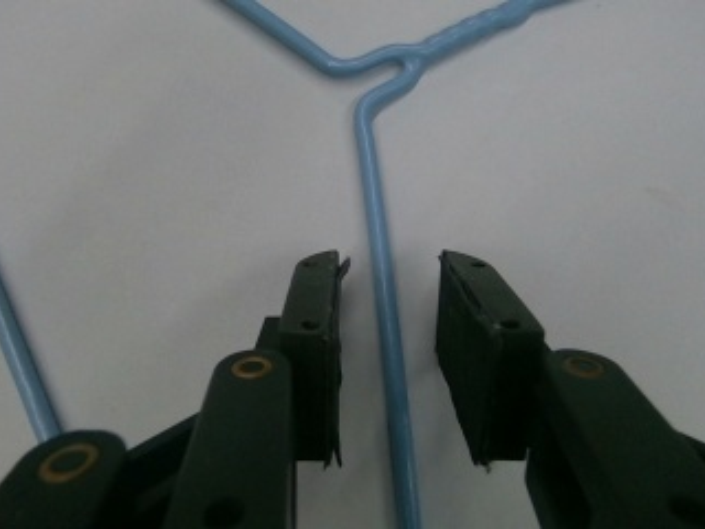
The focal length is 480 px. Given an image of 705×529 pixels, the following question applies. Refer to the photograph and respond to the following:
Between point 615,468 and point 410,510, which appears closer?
point 615,468

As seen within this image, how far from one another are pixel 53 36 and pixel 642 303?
164mm

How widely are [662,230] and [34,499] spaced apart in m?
0.132

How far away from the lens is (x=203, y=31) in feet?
0.411

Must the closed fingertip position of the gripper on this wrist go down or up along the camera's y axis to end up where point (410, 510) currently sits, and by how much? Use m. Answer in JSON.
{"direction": "down", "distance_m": 0.045}

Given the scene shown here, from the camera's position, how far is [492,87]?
12.3 cm

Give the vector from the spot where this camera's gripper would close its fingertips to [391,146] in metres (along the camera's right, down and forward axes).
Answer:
(0.003, -0.037, 0.006)

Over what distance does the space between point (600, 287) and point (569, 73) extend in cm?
5.6

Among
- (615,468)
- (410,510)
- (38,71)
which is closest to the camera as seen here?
(615,468)

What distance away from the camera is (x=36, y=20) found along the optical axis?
4.94 inches

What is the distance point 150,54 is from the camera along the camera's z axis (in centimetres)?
12.4

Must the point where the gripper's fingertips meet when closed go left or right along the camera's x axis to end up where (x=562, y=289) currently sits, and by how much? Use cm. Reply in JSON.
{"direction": "right", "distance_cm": 4.2}

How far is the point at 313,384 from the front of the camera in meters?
0.071

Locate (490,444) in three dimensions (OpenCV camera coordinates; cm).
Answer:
(2.0, 2.6, 7.0)

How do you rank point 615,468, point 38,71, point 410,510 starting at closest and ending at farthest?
point 615,468, point 410,510, point 38,71

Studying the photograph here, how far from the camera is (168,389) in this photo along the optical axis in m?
0.107

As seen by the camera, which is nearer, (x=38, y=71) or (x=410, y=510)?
(x=410, y=510)

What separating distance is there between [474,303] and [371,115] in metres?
0.064

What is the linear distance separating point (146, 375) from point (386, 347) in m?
0.055

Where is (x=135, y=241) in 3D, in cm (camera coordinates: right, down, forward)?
(-5.2, -0.6, 11.4)

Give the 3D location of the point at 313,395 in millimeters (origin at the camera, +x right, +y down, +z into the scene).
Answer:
(-6, 20, 72)

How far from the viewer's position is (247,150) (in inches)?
4.68

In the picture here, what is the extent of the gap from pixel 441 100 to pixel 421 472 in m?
0.090

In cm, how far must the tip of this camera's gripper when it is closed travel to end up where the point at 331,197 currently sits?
2.7

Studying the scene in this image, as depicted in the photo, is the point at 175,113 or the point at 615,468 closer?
the point at 615,468

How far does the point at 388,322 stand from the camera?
0.110 m

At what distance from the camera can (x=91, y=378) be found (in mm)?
107
